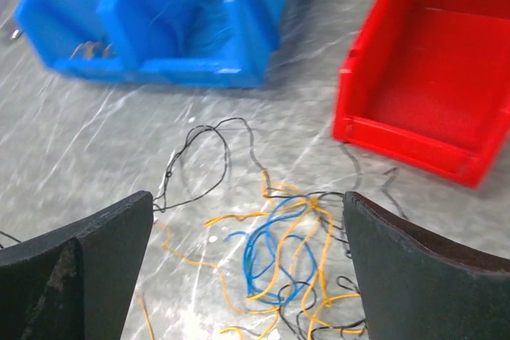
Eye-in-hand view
tool tip to the blue bin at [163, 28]:
31.8 centimetres.
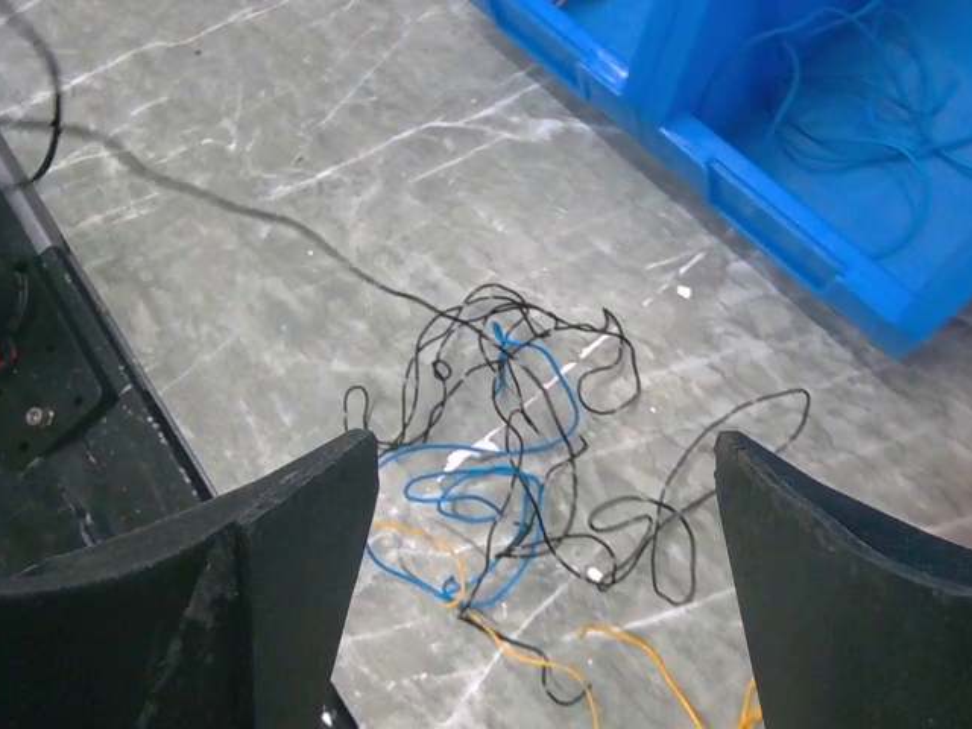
tool tip to the blue bin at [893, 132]:
27.3 centimetres.
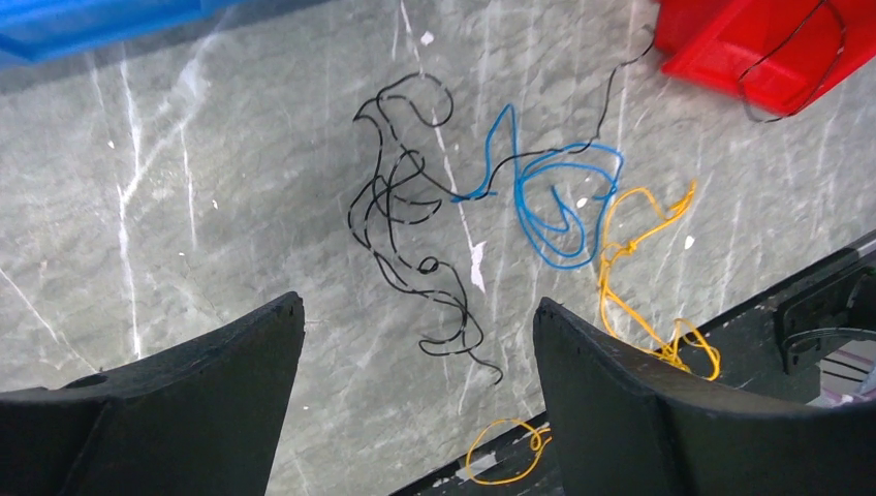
tool tip to the blue bin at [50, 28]:
16.1 centimetres.
